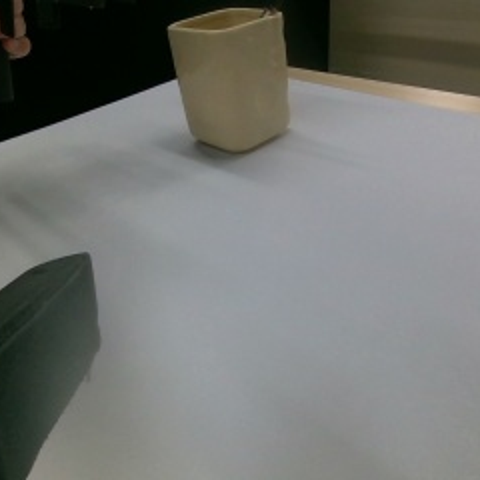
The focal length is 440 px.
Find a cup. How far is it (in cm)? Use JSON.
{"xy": [229, 47], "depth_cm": 34.6}
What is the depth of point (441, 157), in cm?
35.8
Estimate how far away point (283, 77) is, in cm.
39.4
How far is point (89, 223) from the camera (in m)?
0.342
